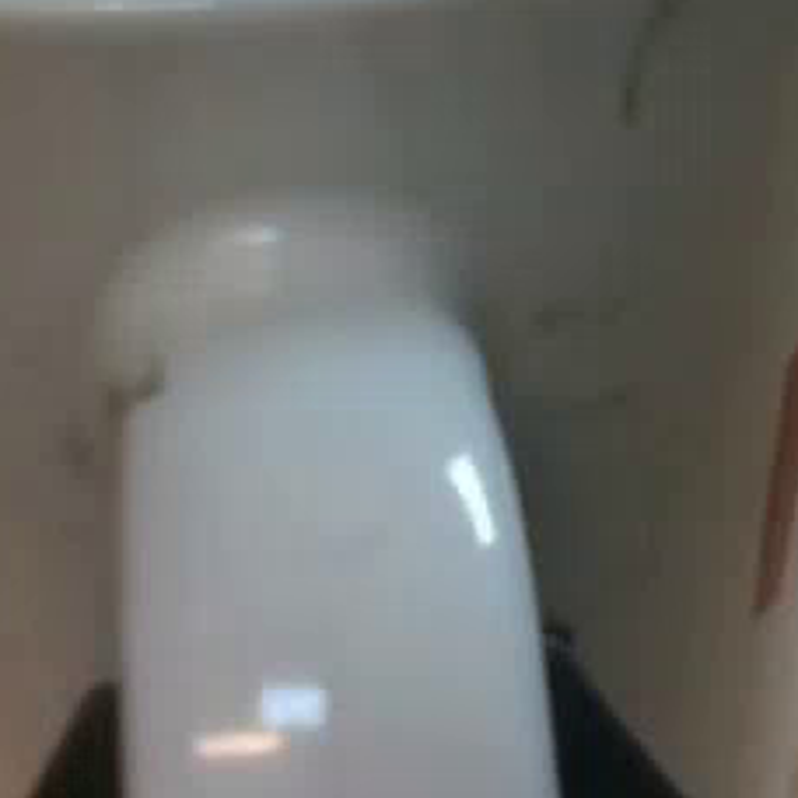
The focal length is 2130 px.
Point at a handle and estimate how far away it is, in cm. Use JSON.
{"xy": [337, 708], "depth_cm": 7.8}
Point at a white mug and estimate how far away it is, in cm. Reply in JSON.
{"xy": [344, 288], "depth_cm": 9.7}
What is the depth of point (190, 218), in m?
0.097
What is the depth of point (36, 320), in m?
0.102
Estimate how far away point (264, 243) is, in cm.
9.7
